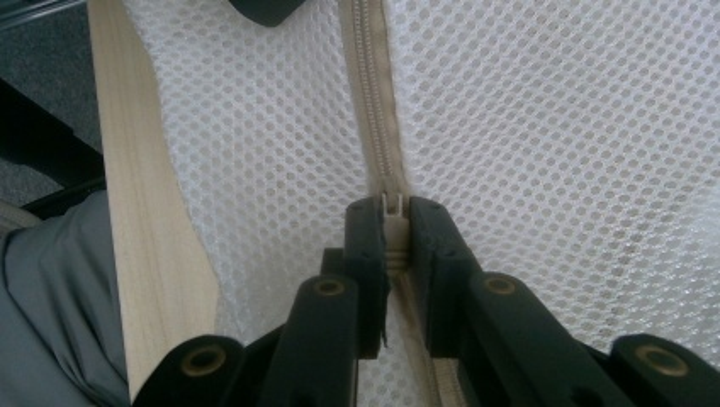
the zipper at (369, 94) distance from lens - 106 mm.
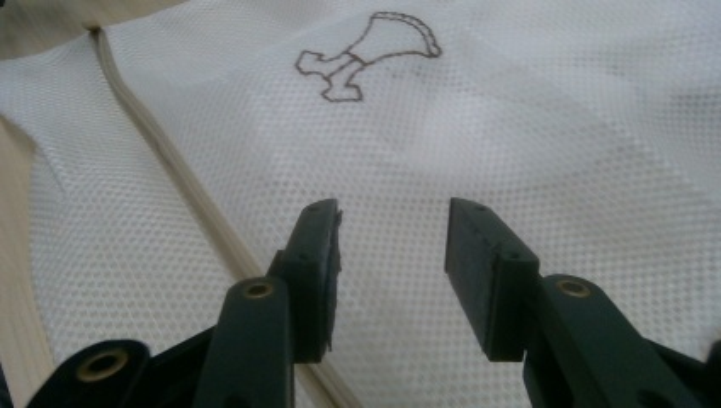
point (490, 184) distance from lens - 190 mm.
